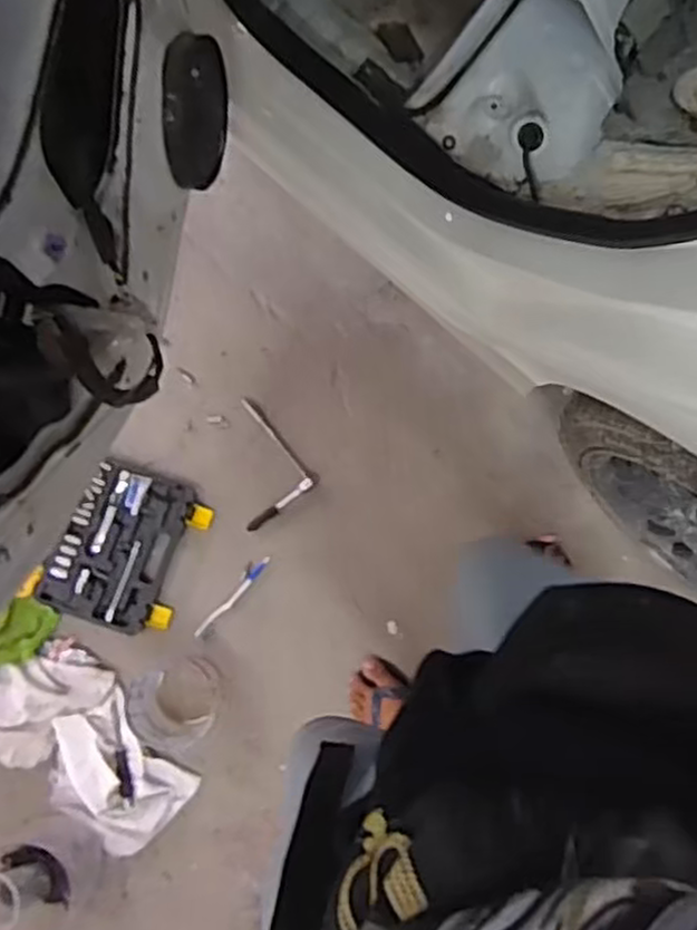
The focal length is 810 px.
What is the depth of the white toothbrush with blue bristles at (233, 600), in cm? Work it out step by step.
Edges: (266, 556), (198, 638)
True span ≈ 18.7 cm
Apparent span = sqrt((266 - 198)^2 + (638 - 556)^2) = 107 px
Distance = focal length * true span / apparent span = 810 * 18.7 / 107 = 141.6 cm
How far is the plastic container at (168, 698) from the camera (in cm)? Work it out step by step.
Edges: (178, 658), (178, 754)
True span ≈ 16.2 cm
Apparent span = 754 - 658 = 96 px
Distance = focal length * true span / apparent span = 810 * 16.2 / 96 = 136.7 cm
